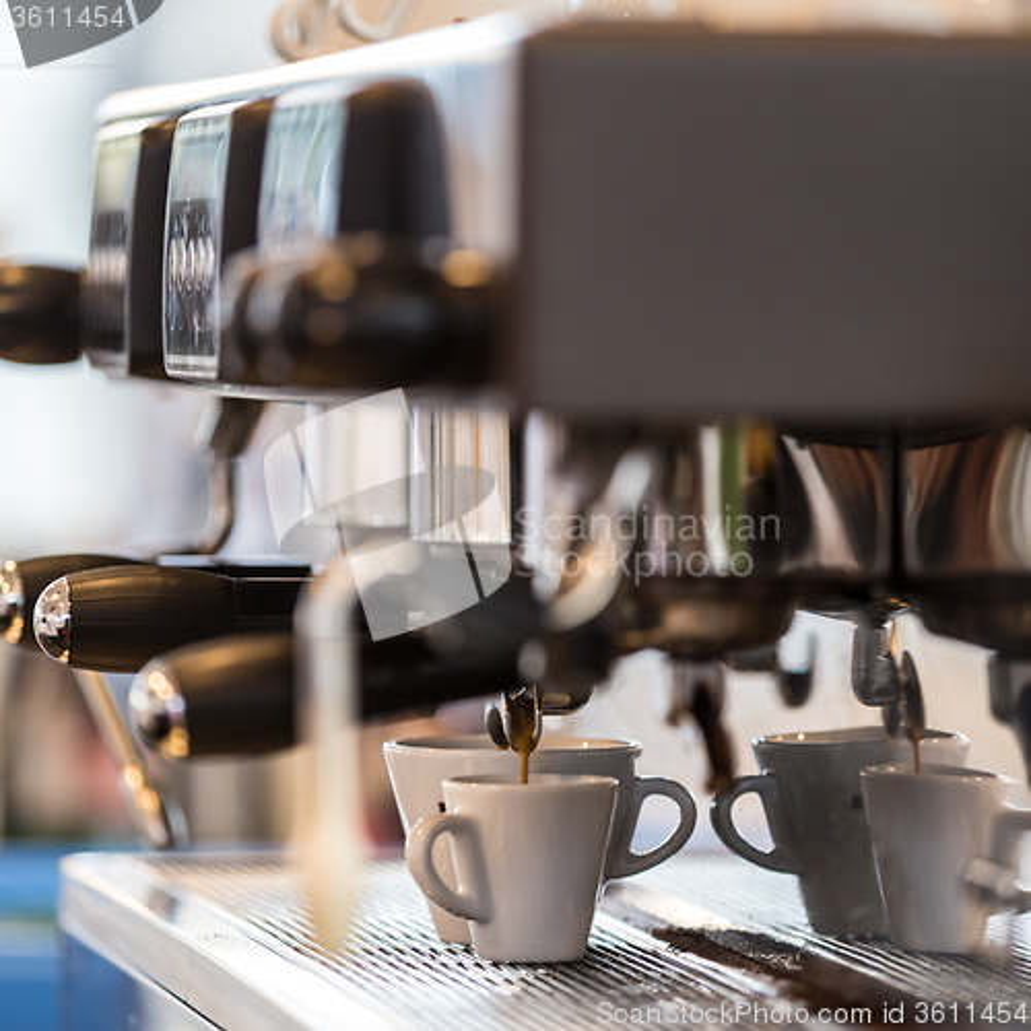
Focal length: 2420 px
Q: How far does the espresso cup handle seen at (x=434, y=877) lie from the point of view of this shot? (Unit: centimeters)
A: 84.7 centimeters
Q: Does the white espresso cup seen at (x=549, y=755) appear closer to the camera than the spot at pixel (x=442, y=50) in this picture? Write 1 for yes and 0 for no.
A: 0
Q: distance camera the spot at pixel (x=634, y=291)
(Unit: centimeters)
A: 57.4 centimeters
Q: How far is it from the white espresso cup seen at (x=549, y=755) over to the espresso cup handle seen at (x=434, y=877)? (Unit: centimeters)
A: 7.9 centimeters
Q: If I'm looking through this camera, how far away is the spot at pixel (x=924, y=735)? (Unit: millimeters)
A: 795 millimeters
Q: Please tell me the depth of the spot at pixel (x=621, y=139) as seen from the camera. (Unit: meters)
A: 0.572 meters
